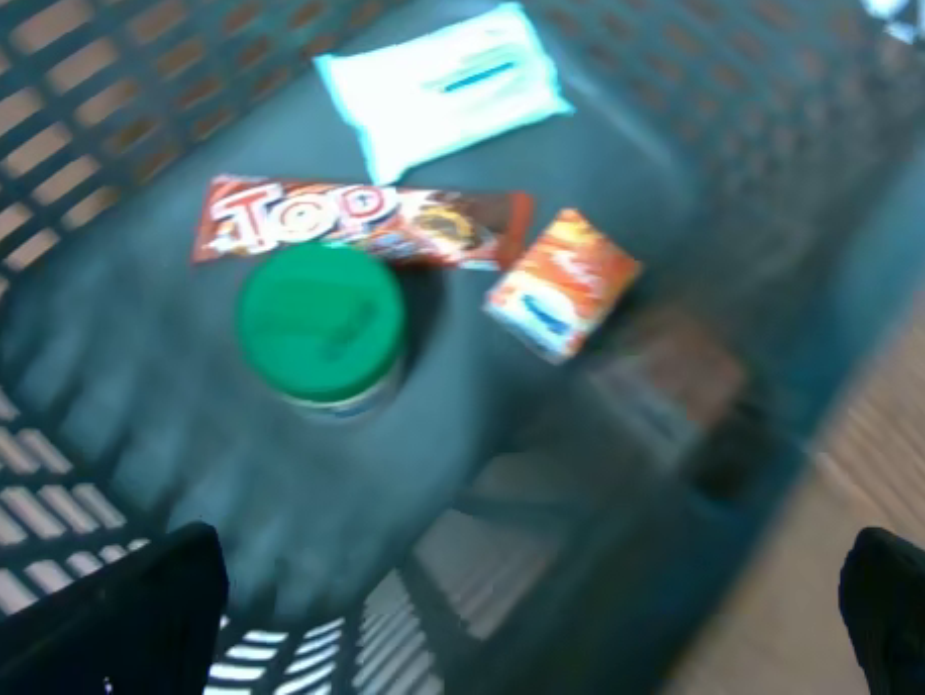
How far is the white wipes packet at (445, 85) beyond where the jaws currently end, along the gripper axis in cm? 33.7 cm
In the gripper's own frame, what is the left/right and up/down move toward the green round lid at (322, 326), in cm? 8.4 cm left; 4.3 cm down
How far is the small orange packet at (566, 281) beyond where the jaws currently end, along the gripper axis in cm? 25.5 cm
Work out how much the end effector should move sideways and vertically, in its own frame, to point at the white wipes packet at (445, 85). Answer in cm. 5.0 cm left; 3.3 cm up
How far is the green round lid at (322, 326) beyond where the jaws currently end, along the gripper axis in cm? 17.0 cm
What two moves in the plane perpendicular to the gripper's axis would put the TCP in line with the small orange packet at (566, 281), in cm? 1.9 cm right; 5.7 cm down
